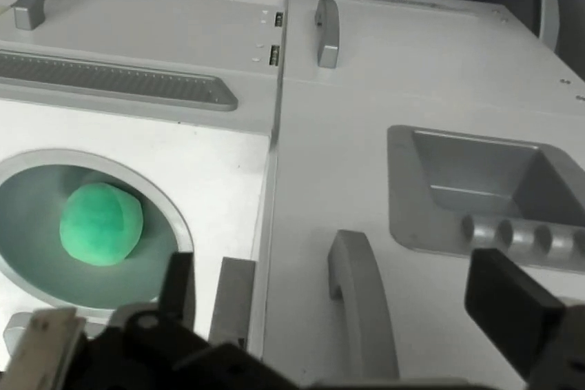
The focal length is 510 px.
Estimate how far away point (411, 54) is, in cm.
43.8
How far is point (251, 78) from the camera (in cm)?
37.2
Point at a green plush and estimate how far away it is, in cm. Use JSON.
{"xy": [100, 221], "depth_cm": 37.9}
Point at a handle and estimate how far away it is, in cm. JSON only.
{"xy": [355, 274], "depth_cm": 18.8}
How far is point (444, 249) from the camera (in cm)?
23.6
